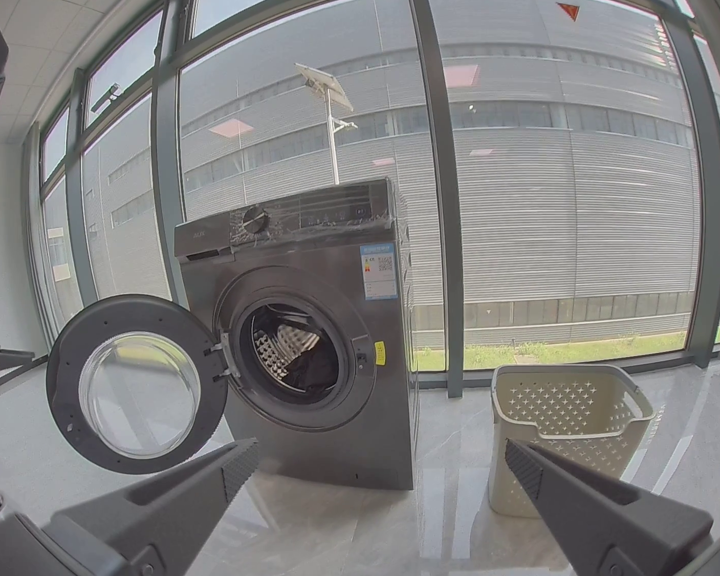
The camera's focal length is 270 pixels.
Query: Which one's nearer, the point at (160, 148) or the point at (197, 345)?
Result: point at (197, 345)
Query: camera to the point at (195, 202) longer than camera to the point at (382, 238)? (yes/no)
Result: Yes
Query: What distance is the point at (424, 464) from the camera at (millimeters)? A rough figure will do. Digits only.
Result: 733
